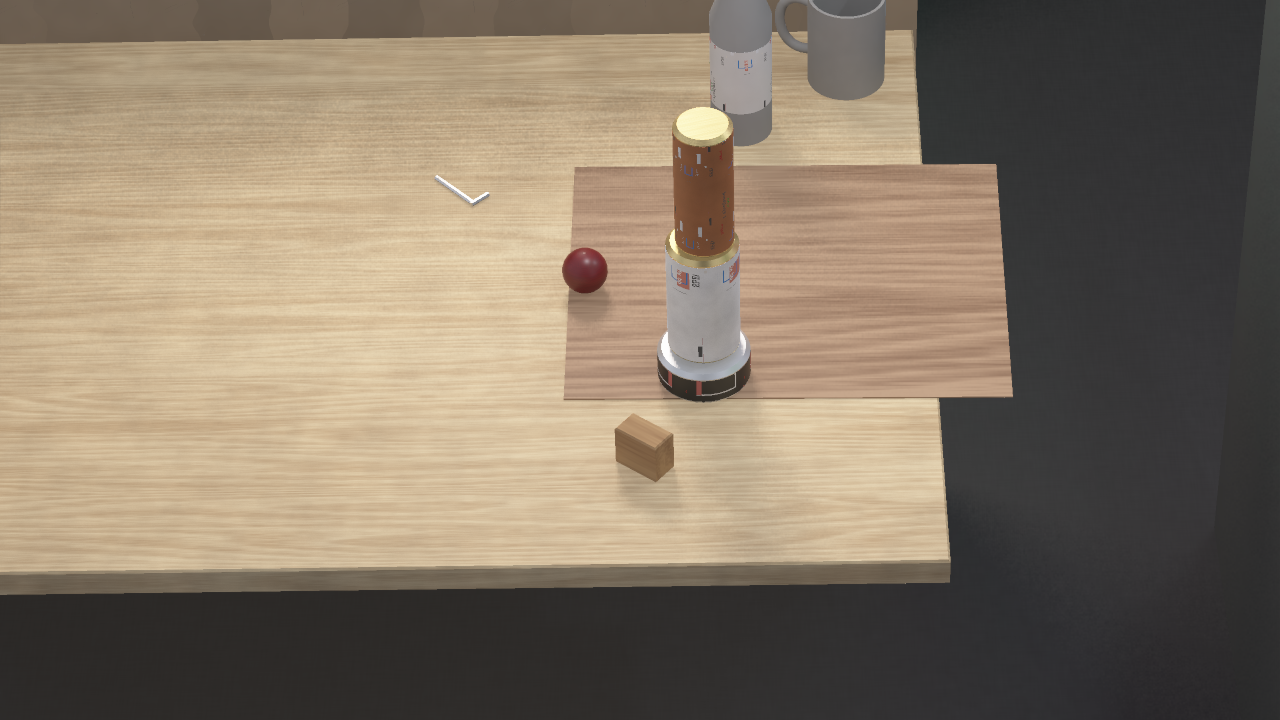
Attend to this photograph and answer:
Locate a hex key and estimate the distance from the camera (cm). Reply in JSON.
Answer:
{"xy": [462, 194], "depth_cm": 392.8}

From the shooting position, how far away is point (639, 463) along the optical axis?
363.1cm

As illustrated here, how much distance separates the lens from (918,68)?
522.0 cm

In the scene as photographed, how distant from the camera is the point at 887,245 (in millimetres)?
3862

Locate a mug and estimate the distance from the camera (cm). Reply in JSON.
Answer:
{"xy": [841, 45], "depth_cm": 398.3}

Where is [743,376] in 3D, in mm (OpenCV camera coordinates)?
(94, 15, 3705)

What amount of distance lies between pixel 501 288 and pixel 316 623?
805 mm

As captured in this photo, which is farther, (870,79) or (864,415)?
(870,79)

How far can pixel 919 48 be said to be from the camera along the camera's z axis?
5251 millimetres

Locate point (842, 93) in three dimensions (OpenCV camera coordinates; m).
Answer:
(0.199, -0.262, 4.022)

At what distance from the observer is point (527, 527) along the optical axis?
359.5 cm

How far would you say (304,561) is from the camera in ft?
11.715

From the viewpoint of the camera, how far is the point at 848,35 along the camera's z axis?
397.4 centimetres

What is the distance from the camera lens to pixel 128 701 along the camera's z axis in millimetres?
4436

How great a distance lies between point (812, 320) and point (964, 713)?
0.760 metres

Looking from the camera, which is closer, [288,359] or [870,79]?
[288,359]

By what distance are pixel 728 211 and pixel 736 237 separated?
0.177ft

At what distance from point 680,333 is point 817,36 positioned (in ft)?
1.484
